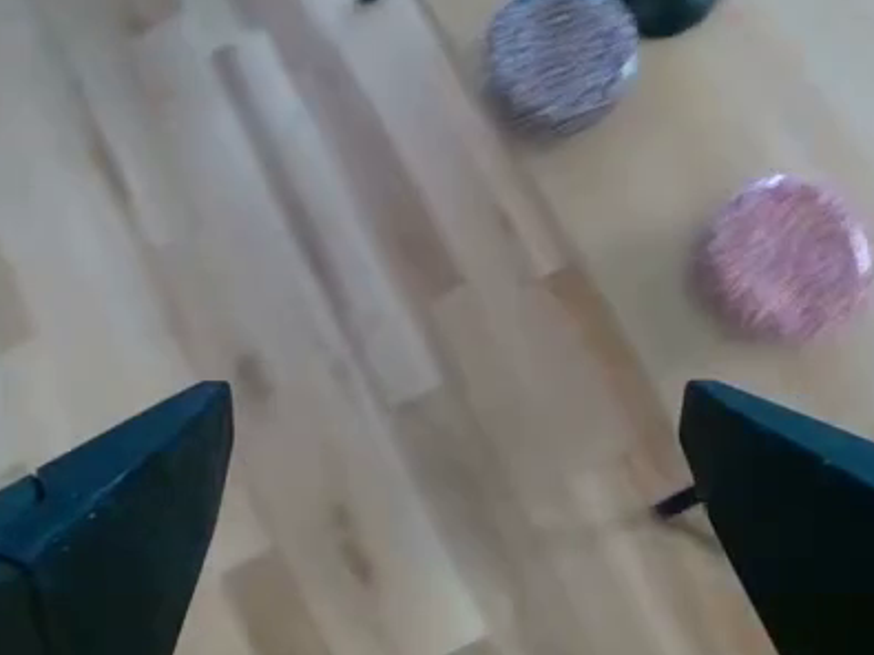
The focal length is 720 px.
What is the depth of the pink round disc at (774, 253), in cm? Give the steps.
Physical span ≈ 5.9 cm
Edges: (727, 206), (841, 320)
Apparent span = sqrt((841 - 727)^2 + (320 - 206)^2) = 161 px
Distance = focal length * physical span / apparent span = 720 * 5.9 / 161 = 26.4 cm
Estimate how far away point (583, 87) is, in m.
0.298
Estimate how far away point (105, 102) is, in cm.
51.0
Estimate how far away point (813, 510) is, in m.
0.078
